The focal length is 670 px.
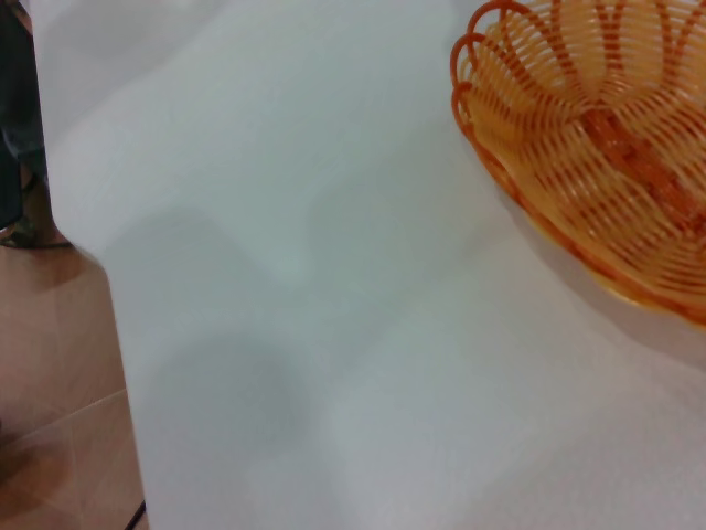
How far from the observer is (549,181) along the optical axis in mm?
280

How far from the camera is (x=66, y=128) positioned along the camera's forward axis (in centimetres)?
41.8

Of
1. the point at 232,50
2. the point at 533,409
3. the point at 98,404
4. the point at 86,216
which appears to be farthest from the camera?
the point at 98,404

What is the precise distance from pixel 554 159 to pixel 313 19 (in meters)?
0.213

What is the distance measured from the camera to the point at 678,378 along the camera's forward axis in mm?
256

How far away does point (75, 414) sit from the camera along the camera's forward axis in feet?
4.152

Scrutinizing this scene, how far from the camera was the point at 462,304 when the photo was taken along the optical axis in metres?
0.293

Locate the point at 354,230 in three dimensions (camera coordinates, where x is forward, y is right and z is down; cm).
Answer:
(32.8, -0.3, -1.8)

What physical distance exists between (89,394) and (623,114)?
47.60 inches

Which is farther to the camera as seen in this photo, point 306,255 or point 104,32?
point 104,32

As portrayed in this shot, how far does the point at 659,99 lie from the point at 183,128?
0.256 meters

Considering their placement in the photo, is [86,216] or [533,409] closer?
[533,409]

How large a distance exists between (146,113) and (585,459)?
316mm

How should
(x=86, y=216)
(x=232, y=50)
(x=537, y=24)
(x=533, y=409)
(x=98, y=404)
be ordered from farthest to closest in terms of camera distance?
(x=98, y=404), (x=232, y=50), (x=86, y=216), (x=537, y=24), (x=533, y=409)

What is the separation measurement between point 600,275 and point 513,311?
6.6cm

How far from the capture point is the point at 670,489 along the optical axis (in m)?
0.235

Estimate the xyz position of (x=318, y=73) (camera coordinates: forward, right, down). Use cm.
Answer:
(39.9, -2.5, -11.5)

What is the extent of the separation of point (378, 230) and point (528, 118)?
0.281 ft

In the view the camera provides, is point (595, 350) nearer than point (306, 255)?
Yes

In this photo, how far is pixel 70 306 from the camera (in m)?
1.405

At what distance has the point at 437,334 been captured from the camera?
28.7 cm

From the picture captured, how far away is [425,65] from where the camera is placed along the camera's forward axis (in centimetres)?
38.4

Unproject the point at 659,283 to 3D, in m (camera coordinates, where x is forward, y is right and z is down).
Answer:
(0.242, 0.107, 0.006)
